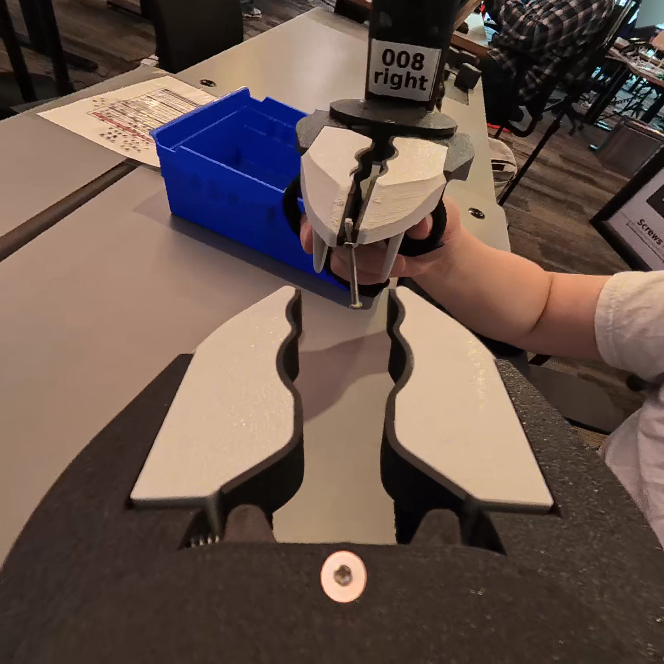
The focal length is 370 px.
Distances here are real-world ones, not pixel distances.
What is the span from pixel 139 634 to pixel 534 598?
0.048m

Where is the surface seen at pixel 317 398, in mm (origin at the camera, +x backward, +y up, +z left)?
(-370, -63, 13)

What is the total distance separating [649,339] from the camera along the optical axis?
35.1cm

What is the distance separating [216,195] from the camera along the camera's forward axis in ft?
1.391

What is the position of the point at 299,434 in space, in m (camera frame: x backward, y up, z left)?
(-0.076, -0.020, 0.006)

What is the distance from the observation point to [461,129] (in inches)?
41.65

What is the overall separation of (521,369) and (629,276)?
16.0 cm

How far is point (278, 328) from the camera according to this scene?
105 millimetres

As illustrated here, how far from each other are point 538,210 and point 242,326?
9.436ft

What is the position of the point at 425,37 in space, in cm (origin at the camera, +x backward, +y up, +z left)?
(-18.8, 15.6, -5.0)

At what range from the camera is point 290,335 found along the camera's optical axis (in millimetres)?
102

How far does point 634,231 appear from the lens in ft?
2.288

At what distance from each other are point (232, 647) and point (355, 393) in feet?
1.124

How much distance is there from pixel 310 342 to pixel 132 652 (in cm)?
36.5

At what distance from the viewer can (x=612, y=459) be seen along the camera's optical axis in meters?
0.393

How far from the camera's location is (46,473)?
279mm

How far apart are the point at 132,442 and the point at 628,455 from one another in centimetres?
46.7

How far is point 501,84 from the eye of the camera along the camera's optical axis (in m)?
1.803
